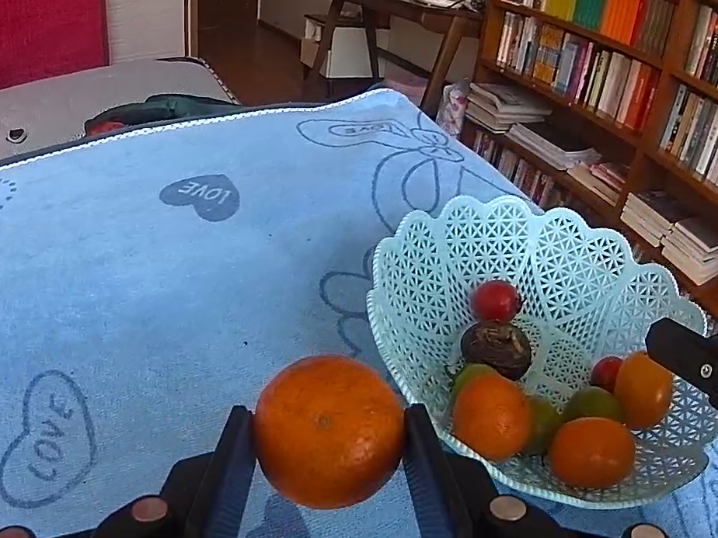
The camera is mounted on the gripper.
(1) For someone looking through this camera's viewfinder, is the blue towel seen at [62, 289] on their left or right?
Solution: left
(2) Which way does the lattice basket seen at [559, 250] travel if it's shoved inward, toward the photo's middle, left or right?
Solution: left
